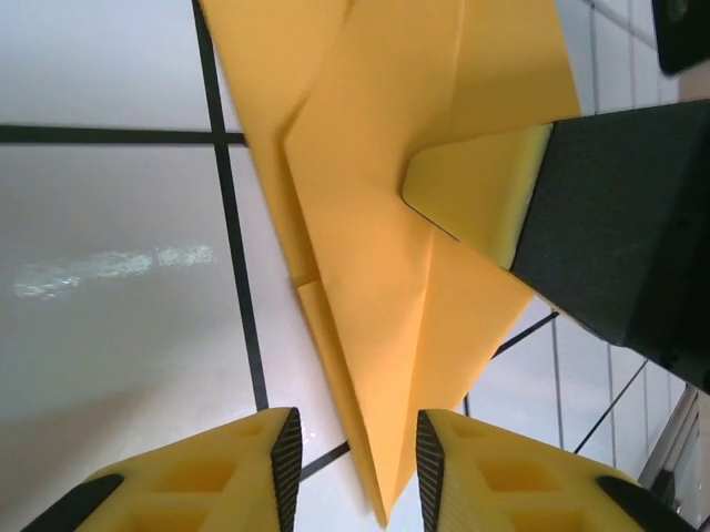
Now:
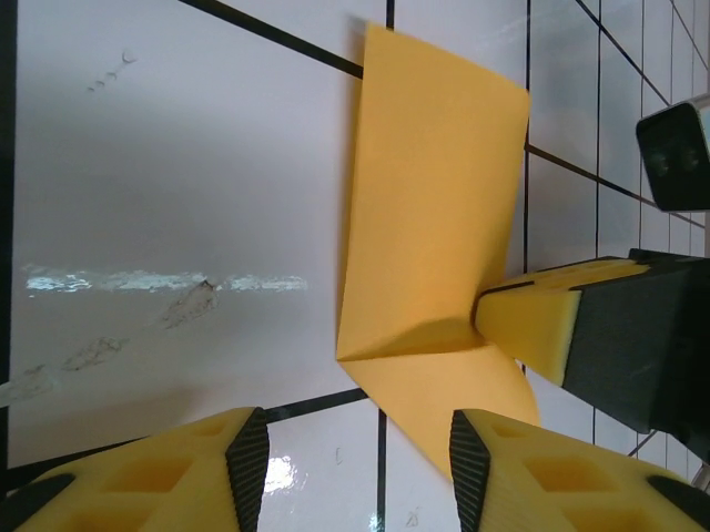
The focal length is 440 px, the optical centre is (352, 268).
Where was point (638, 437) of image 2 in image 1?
[612, 395]
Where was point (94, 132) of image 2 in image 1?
out of view
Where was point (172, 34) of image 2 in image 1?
out of view
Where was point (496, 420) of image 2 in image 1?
on the gripper
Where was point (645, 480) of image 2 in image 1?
on the gripper
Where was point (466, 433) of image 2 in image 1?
on the gripper
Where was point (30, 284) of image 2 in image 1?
out of view
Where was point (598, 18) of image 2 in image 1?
out of view
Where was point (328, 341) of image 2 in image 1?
hidden
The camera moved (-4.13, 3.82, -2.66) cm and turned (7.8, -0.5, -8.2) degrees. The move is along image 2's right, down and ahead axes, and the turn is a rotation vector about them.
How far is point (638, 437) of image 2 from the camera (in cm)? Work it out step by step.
Match in image 1: (612, 395)
Lens distortion: small
Without the rotation = (612, 395) rotated by (-7.8, 0.5, 8.2) degrees = (606, 503)
Disparity in y = 503 − 437 = 66 px
Pixels from centre = 503 − 268 = 235 px
Depth = (focal length × move down − pixels from centre × move ahead) ÷ disparity = (440 × 3.82 − 235 × (-2.66)) ÷ 66 = (1680.8 − (-625.1)) ÷ 66 = 2305.9 ÷ 66 = 34.9 cm
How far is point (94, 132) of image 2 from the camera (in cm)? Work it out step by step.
Match in image 1: out of view, so can't triangulate
Depth by eye ≈ 8.6 cm
